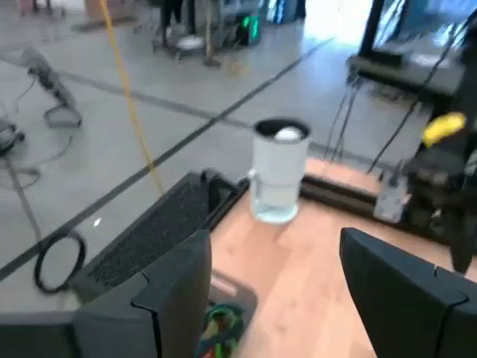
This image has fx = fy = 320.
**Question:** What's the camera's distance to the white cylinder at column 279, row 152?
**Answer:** 563 mm

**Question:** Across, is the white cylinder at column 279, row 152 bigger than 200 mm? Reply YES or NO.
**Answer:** NO

